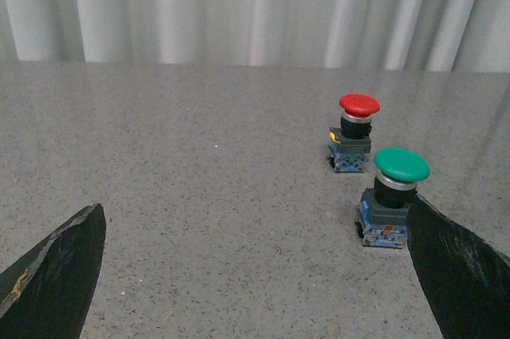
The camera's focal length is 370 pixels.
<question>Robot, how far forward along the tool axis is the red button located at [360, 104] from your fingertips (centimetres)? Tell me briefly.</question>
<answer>Still 23.4 cm.</answer>
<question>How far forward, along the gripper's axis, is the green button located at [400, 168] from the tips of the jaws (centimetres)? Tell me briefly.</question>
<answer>12.9 cm along the approach axis.</answer>
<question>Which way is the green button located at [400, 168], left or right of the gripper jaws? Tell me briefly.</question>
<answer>Hmm, right.</answer>
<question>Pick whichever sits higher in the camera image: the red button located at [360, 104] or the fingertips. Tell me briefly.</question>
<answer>The red button located at [360, 104] is higher in the camera image.</answer>
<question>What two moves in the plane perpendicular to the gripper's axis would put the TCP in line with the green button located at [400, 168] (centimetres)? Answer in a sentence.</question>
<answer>It's 11.9 cm to the right and 7.6 cm down in the gripper's frame.</answer>
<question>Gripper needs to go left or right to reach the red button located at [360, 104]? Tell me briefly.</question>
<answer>Right!</answer>
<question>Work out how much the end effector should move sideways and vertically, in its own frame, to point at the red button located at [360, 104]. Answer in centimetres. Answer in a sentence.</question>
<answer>Aligning the claw with the red button located at [360, 104] in the gripper's own frame takes 12.8 cm to the right and 7.7 cm down.</answer>
